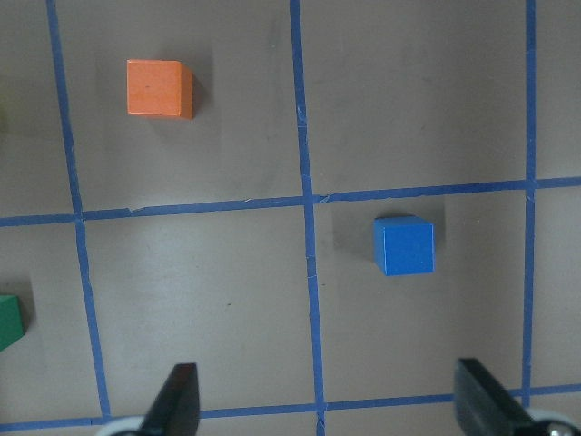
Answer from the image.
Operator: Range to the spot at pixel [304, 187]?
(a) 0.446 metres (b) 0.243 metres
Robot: (a) 0.446 metres
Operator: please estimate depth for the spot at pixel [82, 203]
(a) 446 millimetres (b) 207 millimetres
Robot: (a) 446 millimetres
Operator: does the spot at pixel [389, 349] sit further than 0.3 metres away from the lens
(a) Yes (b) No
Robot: (a) Yes
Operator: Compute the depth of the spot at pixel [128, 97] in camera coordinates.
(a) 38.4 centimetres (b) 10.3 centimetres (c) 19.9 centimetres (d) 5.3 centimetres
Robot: (a) 38.4 centimetres
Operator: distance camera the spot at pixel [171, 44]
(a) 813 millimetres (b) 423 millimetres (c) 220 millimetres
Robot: (b) 423 millimetres
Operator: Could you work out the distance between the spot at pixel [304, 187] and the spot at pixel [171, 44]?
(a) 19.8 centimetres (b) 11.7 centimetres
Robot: (a) 19.8 centimetres
